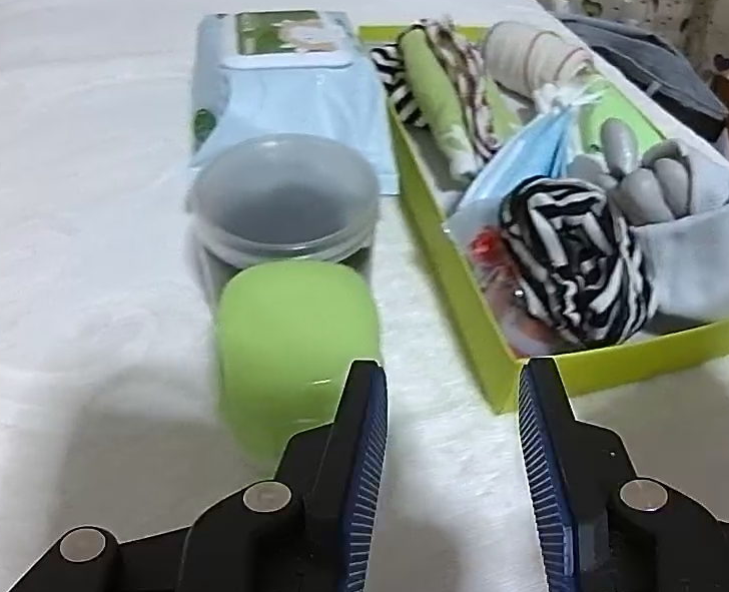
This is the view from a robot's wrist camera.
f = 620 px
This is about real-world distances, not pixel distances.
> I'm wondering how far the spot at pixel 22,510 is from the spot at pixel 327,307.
13.3 centimetres
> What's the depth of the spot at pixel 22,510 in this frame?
18.5 centimetres
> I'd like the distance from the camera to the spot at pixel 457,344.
25.0 centimetres
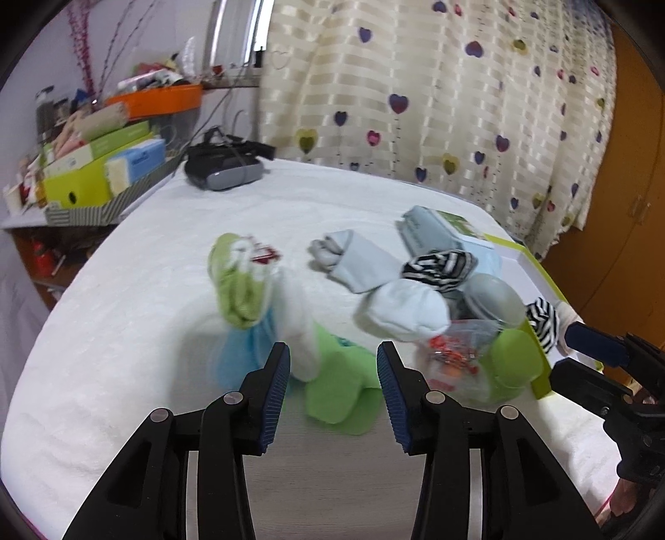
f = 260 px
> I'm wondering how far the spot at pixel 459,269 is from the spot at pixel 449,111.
67.4 centimetres
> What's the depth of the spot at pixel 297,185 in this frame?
44.5 centimetres
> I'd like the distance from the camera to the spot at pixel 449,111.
59.2 centimetres
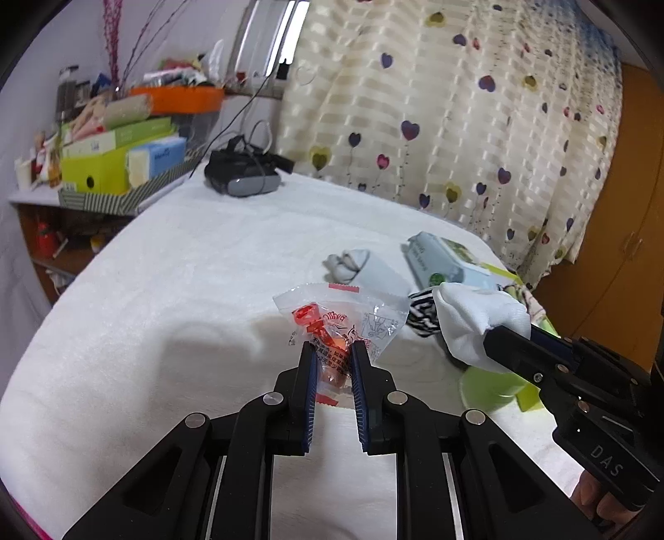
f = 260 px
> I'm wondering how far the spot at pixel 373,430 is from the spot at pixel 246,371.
14.6 centimetres
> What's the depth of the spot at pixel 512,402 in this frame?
21.9 centimetres
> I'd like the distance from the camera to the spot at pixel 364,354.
10.4 centimetres
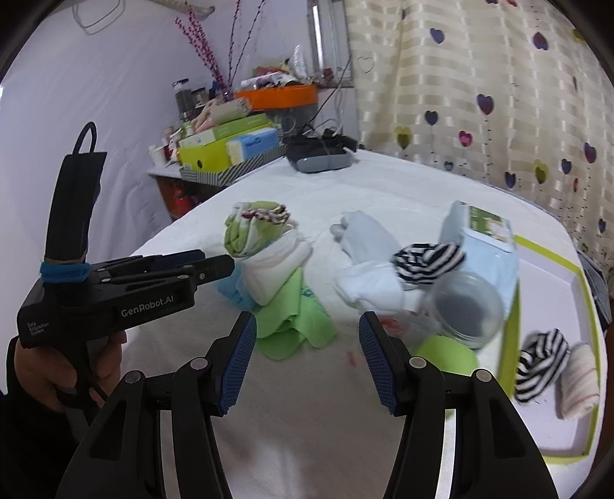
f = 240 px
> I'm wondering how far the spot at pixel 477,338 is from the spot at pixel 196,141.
66.7 centimetres
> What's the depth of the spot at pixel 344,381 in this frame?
17.2 centimetres
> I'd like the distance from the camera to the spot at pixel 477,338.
12.4 centimetres
